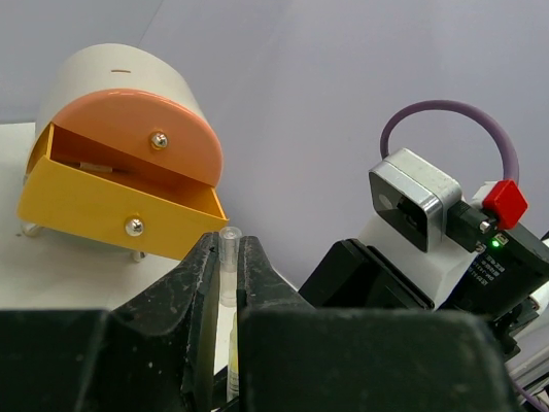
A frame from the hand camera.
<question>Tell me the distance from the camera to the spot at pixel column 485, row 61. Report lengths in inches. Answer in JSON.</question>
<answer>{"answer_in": 27.2}</answer>
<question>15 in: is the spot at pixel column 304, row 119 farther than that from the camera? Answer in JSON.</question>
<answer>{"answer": true}</answer>
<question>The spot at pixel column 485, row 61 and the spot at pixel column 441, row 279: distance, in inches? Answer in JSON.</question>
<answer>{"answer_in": 24.1}</answer>
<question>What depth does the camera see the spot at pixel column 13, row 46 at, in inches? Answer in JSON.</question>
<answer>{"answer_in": 24.0}</answer>
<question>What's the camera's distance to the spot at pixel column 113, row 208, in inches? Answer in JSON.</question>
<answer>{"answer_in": 16.6}</answer>
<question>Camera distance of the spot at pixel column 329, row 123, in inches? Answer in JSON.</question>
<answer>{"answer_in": 31.4}</answer>
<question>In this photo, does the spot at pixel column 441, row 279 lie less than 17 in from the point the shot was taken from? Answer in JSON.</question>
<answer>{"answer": true}</answer>
